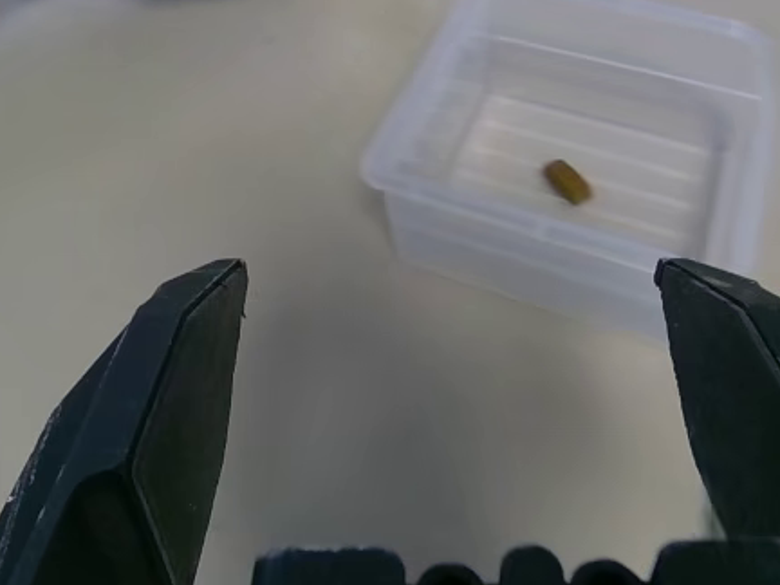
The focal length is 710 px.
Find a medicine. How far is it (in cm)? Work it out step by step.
Position in the image: (564, 181)
Opposite edges: (548, 163), (586, 202)
Size in the image = √((586 - 548)² + (202 - 163)²) = 54 px
Real size ≈ 1.9 cm
Distance from the camera = focal length · real size / size in the image = 710 · 1.9 / 54 = 25.0 cm
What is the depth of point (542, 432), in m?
0.191
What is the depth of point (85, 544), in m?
0.073
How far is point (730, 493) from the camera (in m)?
0.095
